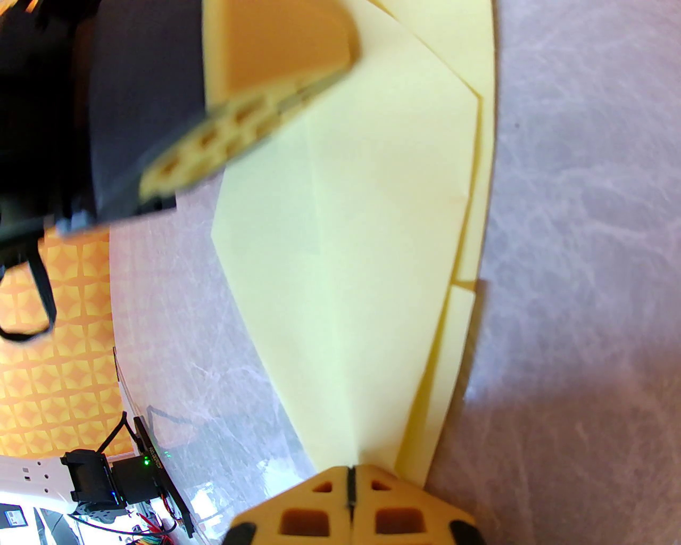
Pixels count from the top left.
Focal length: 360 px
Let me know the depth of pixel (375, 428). 8.5 cm
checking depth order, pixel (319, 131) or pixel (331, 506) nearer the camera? Pixel (331, 506)
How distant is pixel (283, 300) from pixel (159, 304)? 16.5 cm
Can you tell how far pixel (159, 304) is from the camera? 22.8 cm
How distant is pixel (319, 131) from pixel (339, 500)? 9.1 cm
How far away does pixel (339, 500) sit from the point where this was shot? 7.0 cm
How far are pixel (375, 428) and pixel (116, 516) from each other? 44.9 cm
